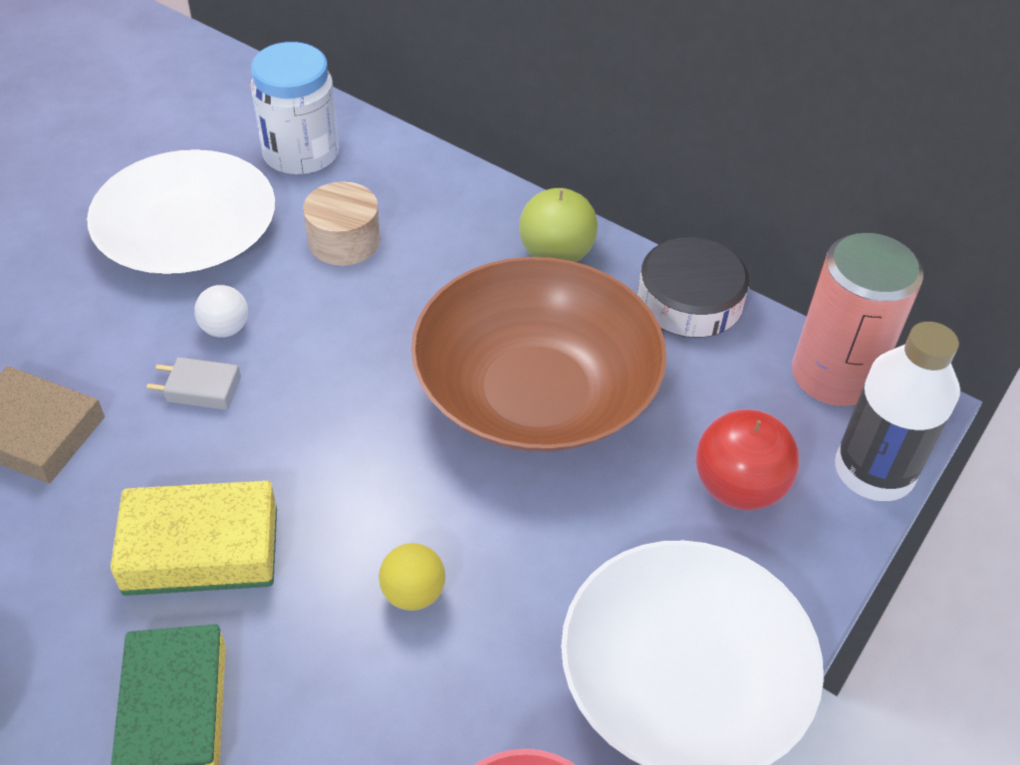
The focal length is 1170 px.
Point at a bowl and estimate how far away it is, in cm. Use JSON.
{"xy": [538, 354], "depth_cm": 89.7}
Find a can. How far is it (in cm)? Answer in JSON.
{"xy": [855, 315], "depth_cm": 80.0}
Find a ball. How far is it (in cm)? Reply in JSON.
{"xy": [221, 311], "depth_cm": 87.6}
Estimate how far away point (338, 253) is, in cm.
94.9
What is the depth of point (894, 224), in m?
1.031
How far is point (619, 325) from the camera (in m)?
0.888
